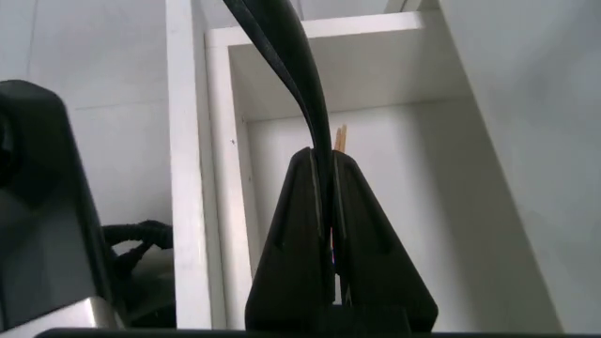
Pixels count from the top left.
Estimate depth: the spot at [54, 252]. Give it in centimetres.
24.8 cm.
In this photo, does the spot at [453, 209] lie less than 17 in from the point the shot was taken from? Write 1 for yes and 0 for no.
1
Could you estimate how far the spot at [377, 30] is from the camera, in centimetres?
Close to 24.9 cm.
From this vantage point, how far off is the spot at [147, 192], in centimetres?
Roughly 73.2 cm from the viewpoint.
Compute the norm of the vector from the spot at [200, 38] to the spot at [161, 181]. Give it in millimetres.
It comes to 589 mm.
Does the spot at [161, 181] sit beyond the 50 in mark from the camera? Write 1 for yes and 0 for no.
0
